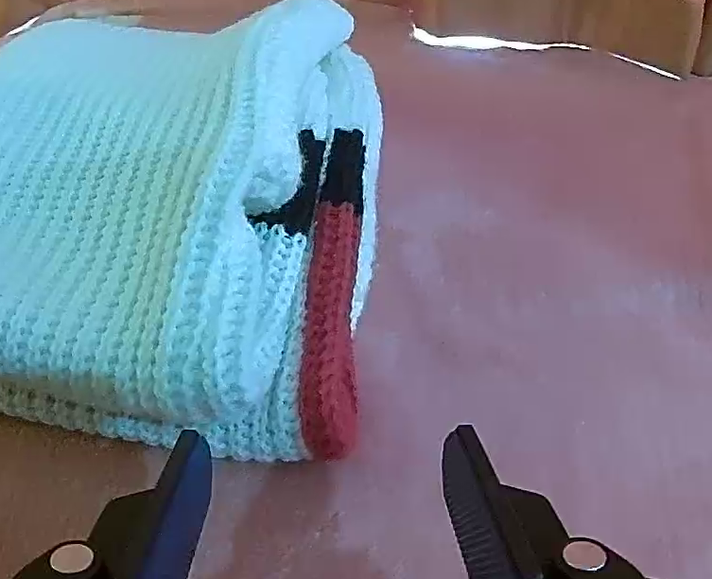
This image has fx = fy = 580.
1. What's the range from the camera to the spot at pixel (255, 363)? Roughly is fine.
about 15 cm
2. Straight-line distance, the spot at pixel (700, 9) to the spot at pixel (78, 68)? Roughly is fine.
about 49 cm
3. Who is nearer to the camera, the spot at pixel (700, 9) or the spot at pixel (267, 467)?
the spot at pixel (267, 467)
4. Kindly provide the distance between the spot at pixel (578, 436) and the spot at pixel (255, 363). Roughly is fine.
about 11 cm
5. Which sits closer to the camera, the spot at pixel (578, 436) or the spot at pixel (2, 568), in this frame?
the spot at pixel (2, 568)
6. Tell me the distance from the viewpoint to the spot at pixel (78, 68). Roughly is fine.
about 22 cm
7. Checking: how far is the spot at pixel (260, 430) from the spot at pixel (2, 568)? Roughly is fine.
about 10 cm
